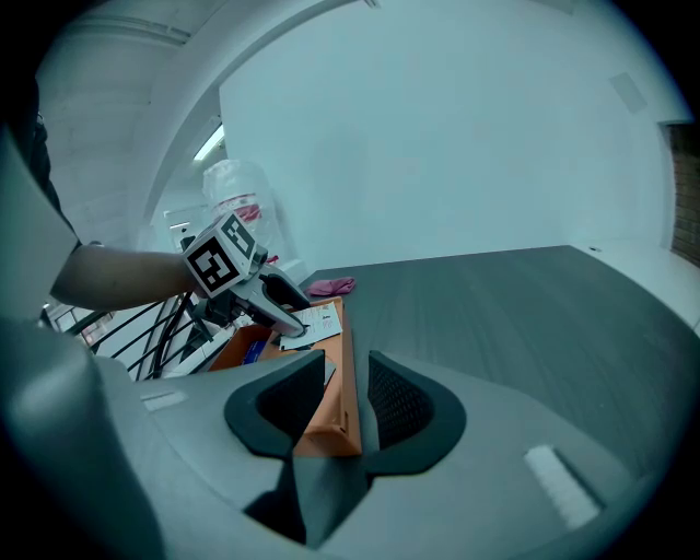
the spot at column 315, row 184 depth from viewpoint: 61.8 centimetres
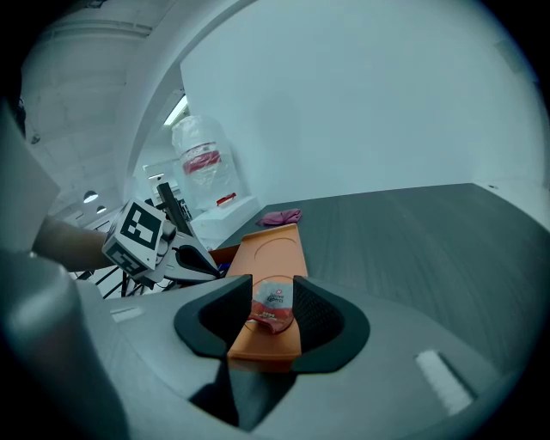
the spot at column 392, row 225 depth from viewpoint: 27.5 centimetres
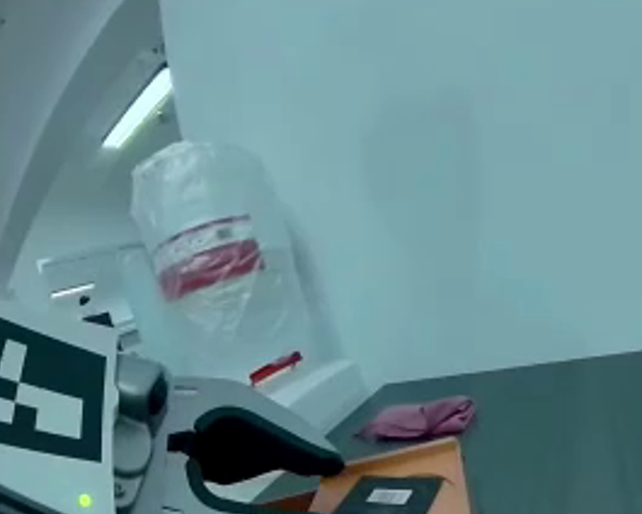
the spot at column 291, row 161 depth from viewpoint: 83.1 centimetres
